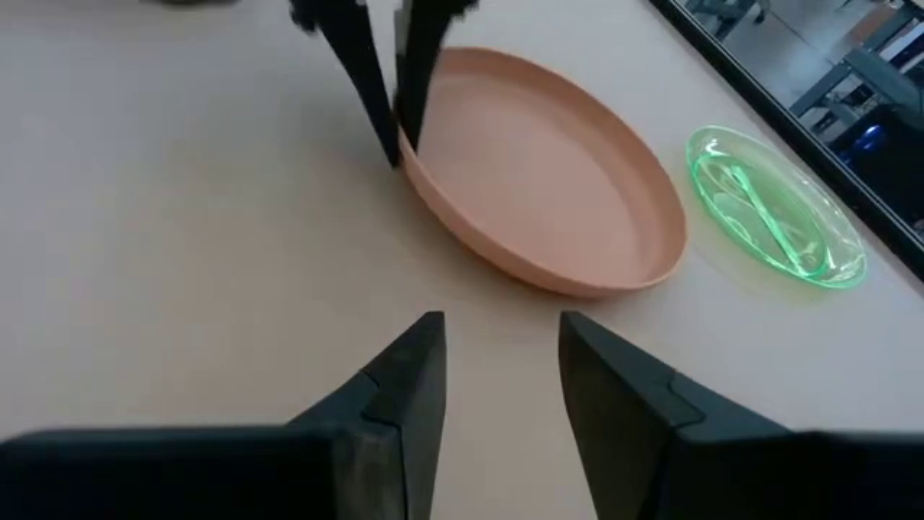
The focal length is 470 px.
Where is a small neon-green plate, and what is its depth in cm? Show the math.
Location: (771, 208)
Endpoints: (690, 140), (859, 281)
Apparent size = √((859 - 690)² + (281 - 140)²) = 220 px
Real size ≈ 16.1 cm
Depth = focal length × real size / apparent size = 470 × 16.1 / 220 = 34.4 cm
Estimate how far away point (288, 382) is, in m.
0.166
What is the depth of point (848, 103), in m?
3.177
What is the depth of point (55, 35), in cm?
21.6
